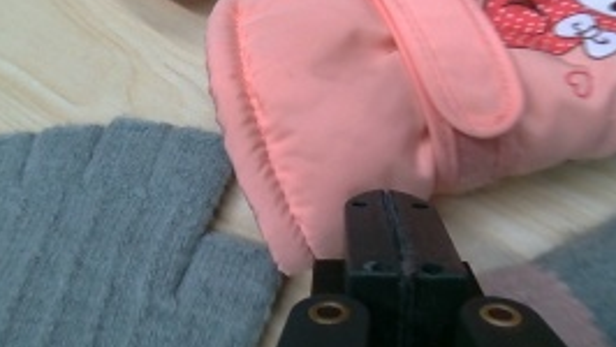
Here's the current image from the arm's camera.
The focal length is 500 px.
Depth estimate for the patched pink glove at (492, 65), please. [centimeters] 11.5 cm
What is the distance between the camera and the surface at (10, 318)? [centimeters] 13.5 cm
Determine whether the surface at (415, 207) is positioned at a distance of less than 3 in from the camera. no
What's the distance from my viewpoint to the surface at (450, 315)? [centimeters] 7.5 cm
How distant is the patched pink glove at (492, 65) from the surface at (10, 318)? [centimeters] 13.8 cm
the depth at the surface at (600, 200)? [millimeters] 135 mm
